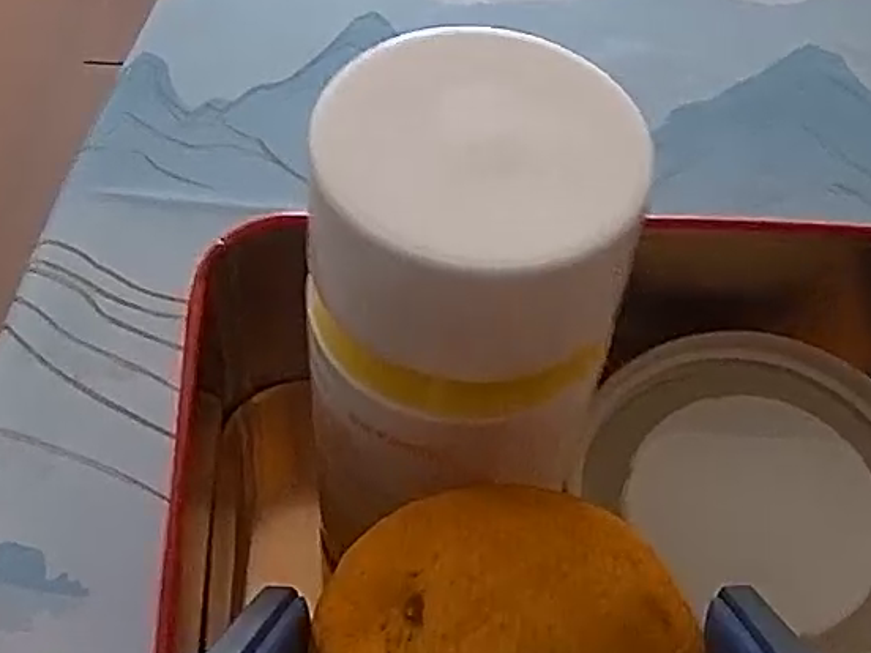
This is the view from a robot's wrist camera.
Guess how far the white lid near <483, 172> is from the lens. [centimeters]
14.5 cm
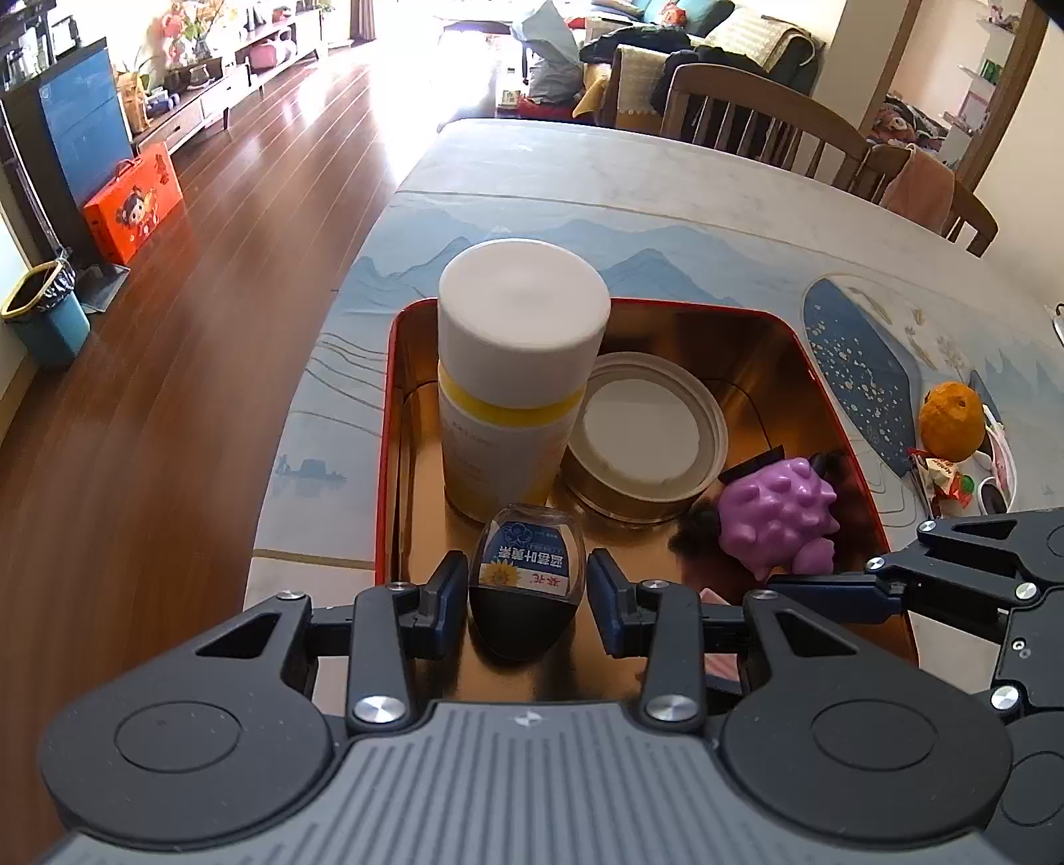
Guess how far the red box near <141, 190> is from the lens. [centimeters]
131.1 cm
